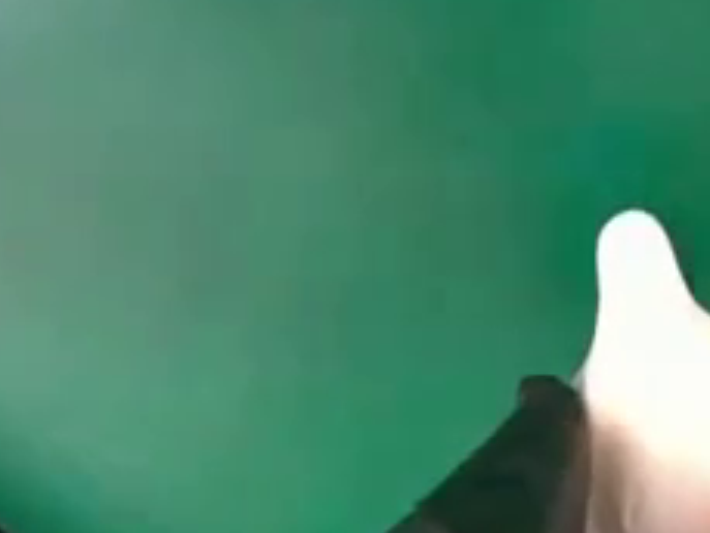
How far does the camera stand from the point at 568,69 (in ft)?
0.344

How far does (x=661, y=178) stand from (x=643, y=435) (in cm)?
3.2

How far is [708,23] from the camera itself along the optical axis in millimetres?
98

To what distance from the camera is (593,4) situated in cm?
9.9

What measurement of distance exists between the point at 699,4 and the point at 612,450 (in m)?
0.046

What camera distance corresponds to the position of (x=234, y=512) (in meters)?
0.164

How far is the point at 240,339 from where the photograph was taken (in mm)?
139

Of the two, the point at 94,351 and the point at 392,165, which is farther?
the point at 94,351

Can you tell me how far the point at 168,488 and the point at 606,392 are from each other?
0.084 m

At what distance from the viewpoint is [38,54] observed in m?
0.115

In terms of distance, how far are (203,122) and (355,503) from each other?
7.0cm

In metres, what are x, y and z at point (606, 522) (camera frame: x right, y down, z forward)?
(0.024, 0.024, 0.093)

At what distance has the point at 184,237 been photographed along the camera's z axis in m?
0.128

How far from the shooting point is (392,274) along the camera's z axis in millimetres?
128

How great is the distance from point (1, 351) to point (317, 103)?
6.0 centimetres

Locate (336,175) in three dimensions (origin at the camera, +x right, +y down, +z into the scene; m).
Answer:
(-0.002, -0.010, 0.119)

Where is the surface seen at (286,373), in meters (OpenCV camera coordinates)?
(-0.008, 0.014, 0.142)

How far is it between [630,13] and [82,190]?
6.6cm

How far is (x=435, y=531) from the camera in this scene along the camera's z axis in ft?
0.237
